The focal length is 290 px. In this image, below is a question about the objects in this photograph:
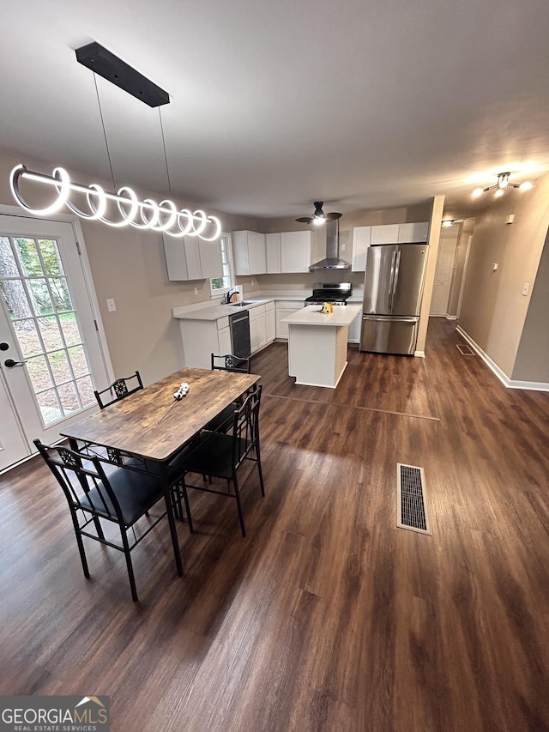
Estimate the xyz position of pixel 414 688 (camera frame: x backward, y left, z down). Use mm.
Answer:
(-1154, -556, 1278)

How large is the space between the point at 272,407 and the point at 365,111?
2.72 metres

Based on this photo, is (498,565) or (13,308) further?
(13,308)

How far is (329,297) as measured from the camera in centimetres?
581

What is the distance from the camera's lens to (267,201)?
170 inches

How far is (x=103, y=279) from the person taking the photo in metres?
3.12

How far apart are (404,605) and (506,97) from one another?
2855 mm

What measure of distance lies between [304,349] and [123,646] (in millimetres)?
3222

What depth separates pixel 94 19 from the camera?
1.08m

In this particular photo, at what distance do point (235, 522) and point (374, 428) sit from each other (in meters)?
1.68

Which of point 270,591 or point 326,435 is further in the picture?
point 326,435

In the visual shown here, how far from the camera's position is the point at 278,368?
4738 millimetres

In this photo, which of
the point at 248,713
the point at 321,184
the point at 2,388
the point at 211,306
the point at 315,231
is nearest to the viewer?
the point at 248,713

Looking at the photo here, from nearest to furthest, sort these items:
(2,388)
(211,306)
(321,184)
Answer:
1. (2,388)
2. (321,184)
3. (211,306)

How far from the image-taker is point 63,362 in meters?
2.83

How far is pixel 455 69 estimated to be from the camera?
1.43m

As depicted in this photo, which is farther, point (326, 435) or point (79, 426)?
point (326, 435)

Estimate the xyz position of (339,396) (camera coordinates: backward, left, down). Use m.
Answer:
(-3.67, -0.82, 0.39)

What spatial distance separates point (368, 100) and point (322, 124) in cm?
37

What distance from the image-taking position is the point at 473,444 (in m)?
2.66

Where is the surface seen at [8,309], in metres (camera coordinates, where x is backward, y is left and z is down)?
(-2.38, 2.18, -0.46)

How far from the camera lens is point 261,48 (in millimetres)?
1273

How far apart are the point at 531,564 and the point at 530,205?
4064 millimetres
